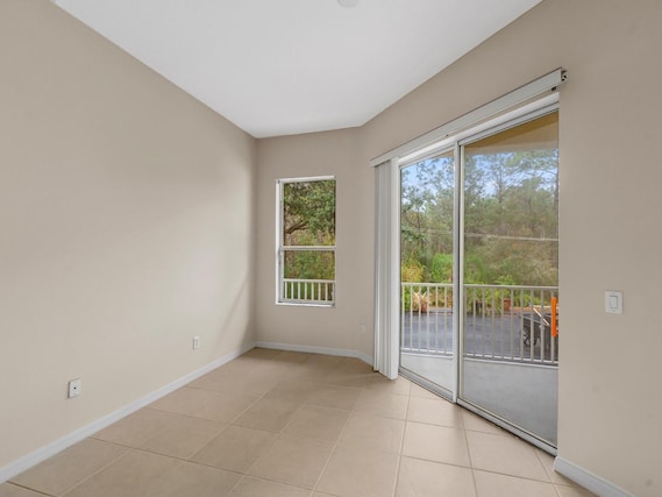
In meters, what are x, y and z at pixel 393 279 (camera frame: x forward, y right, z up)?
(3.07, 0.65, -0.32)

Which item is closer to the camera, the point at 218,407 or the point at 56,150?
the point at 56,150

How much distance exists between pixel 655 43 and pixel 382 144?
2.16 m

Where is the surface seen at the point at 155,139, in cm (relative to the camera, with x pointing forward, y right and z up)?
(268, -150, 94)

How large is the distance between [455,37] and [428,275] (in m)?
1.96

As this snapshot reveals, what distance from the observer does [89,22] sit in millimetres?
2096

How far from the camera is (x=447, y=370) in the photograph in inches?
118

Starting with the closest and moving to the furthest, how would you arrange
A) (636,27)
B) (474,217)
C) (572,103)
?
(636,27) → (572,103) → (474,217)

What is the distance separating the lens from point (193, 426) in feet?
7.43

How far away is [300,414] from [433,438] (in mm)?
1004

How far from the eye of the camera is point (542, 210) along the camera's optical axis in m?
1.95

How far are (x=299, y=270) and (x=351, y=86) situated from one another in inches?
90.2

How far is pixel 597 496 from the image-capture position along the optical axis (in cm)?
149

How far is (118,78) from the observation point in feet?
7.69

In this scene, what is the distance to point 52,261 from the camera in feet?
6.43

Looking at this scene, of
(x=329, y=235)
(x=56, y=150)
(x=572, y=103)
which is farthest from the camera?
(x=329, y=235)

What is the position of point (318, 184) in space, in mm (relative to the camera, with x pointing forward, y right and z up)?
(4006, -156, 845)

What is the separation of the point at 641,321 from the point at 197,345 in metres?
3.41

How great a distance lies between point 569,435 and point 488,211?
1504 mm

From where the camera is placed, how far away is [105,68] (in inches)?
88.6

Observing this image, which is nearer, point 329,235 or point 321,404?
point 321,404

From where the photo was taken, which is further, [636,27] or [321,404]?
[321,404]

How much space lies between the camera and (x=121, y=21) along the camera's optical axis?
2069mm
